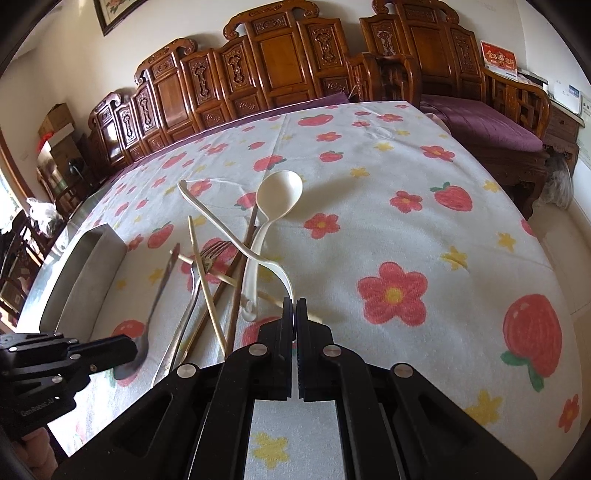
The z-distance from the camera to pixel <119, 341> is 110 millimetres.
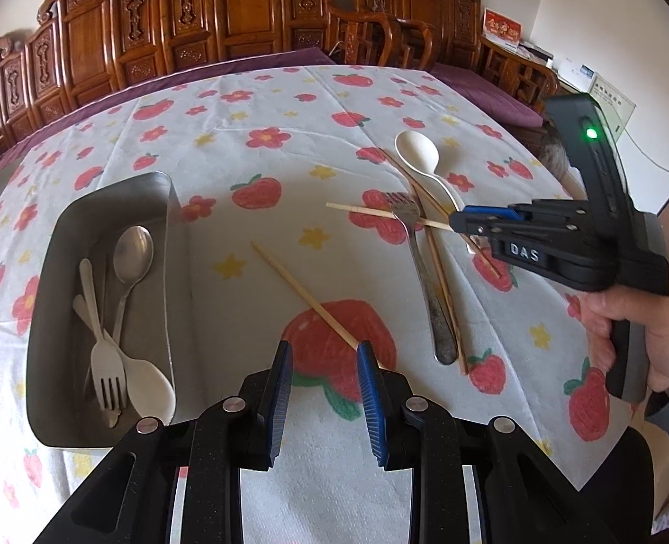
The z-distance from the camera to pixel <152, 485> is 46 millimetres.
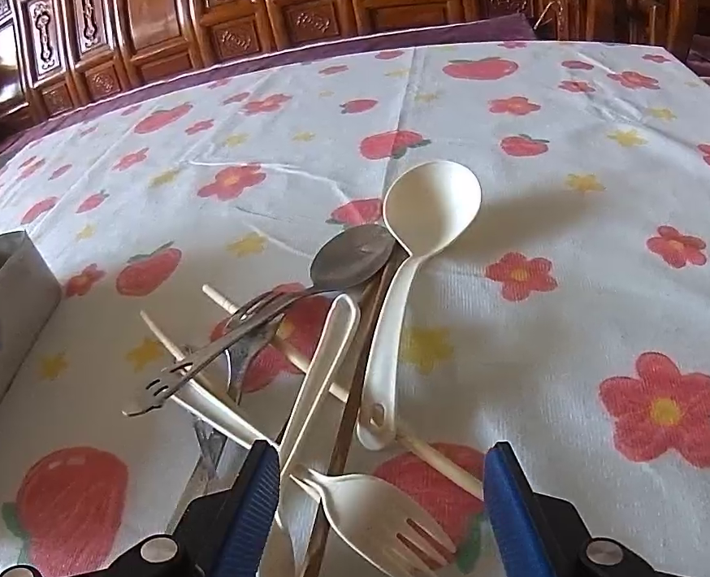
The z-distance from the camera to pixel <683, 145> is 309 millimetres.
